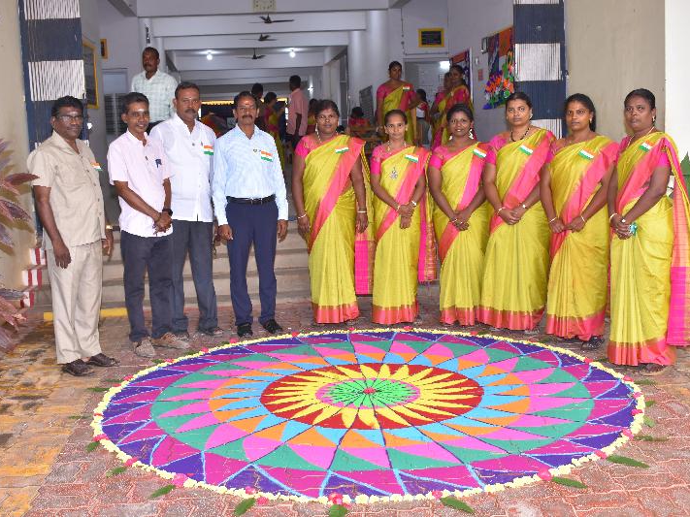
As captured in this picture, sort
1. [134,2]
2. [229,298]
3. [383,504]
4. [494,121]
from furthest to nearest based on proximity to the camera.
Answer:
[134,2] → [494,121] → [229,298] → [383,504]

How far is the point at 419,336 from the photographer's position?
5.44 m

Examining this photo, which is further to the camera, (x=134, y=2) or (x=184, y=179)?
(x=134, y=2)

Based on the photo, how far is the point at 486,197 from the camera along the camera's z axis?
5469mm

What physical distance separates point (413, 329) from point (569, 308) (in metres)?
1.11

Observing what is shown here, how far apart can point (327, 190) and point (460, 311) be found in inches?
51.3

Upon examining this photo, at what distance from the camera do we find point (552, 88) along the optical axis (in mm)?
7168

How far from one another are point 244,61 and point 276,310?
17.9m

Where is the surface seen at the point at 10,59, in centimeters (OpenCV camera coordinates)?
(-289, -172, 671)

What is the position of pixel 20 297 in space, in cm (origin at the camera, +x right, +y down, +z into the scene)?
(-204, 24, 490)

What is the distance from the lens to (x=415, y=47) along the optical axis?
43.0ft

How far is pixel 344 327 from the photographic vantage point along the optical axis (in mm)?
5805

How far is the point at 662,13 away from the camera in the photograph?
18.4 ft

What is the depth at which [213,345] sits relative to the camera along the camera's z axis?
17.7 ft

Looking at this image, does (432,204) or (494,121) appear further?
(494,121)

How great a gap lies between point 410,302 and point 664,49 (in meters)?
2.56

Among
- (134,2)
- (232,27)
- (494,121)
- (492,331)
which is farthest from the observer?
(232,27)

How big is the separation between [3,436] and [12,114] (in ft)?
12.2

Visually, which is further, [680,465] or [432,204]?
[432,204]

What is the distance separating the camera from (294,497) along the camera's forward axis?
3057 mm

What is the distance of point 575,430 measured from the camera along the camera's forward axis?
144 inches

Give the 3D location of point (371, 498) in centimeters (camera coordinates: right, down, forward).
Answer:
(10, 93, 302)

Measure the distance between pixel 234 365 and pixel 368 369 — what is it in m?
0.85
